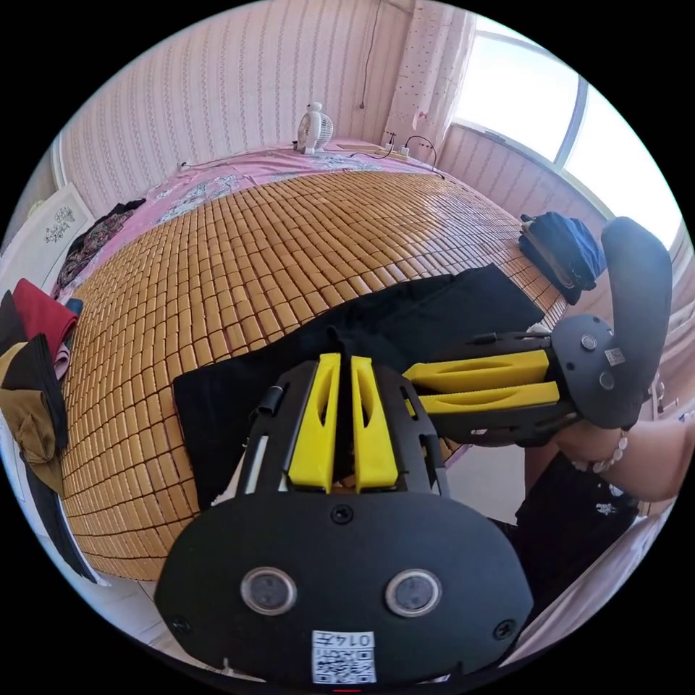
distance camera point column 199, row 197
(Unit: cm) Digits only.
48.3

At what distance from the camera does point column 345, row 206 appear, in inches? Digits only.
17.0

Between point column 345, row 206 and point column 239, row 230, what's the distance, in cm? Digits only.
26.2

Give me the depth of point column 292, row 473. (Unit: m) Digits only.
0.060

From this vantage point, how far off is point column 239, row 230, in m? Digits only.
0.362

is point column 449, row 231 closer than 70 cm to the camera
yes

